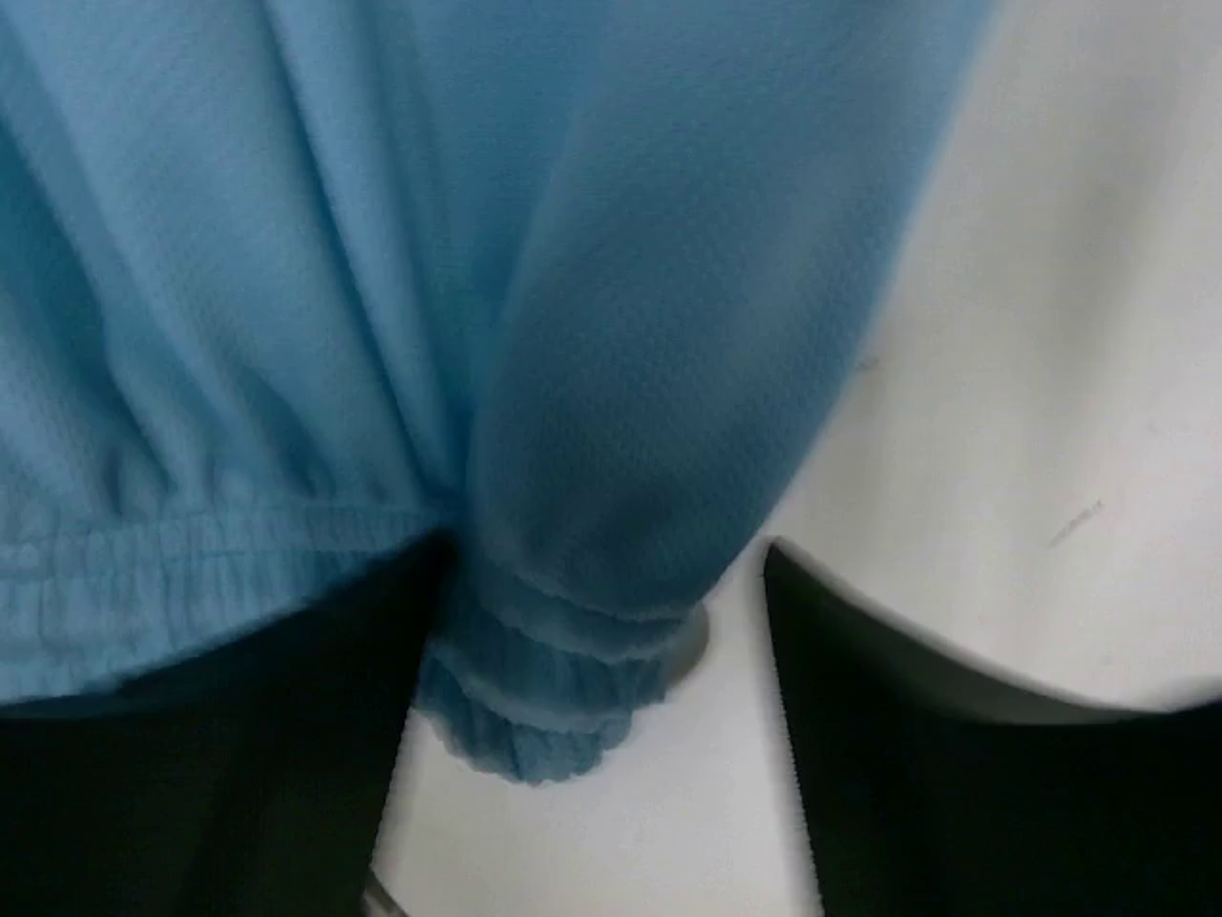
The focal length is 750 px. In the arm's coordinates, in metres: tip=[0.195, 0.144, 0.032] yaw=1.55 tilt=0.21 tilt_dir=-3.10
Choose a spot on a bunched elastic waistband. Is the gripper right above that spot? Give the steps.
Bunched elastic waistband: pixel (556, 688)
Going straight down, the gripper lands at: (597, 556)
Offset right in the picture ~ -0.008 m
Offset up in the picture ~ -0.016 m
Picture right, in the arm's axes = (cos(yaw), sin(yaw)) = (cos(1.55), sin(1.55)) = (0.021, 1.000)
Picture up, in the arm's axes = (-sin(yaw), cos(yaw)) = (-1.000, 0.021)
Move = offset right * picture right + offset up * picture up = -0.008 * (0.021, 1.000) + (-0.016) * (-1.000, 0.021) = (0.016, -0.008) m
Target = tip + move = (0.195, 0.144) + (0.016, -0.008) = (0.211, 0.136) m
Length of the move = sqrt(0.016**2 + (-0.008)**2) = 0.018 m
Lined up (within 0.02 m)? 0.018 < 0.02, so yes
